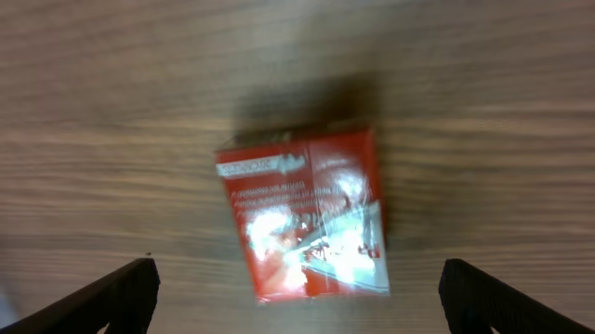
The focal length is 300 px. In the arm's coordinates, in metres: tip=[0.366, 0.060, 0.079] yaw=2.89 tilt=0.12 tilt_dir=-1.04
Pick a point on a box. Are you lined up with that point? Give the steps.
Box: at (298, 174)
Spot straight below the gripper: (303, 208)
Offset right in the picture ~ -0.002 m
Offset up in the picture ~ 0.016 m
Picture right, in the arm's axes = (cos(yaw), sin(yaw)) = (cos(2.89), sin(2.89)) = (-0.969, 0.249)
Picture up, in the arm's axes = (-sin(yaw), cos(yaw)) = (-0.249, -0.969)
Move = offset right * picture right + offset up * picture up = -0.002 * (-0.969, 0.249) + 0.016 * (-0.249, -0.969) = (-0.002, -0.016) m
New position = tip + move = (0.366, 0.060) + (-0.002, -0.016) = (0.364, 0.044) m
Distance to move = sqrt((-0.002)**2 + (-0.016)**2) = 0.016 m
Lined up (within 0.02 m)? 0.016 < 0.02, so yes
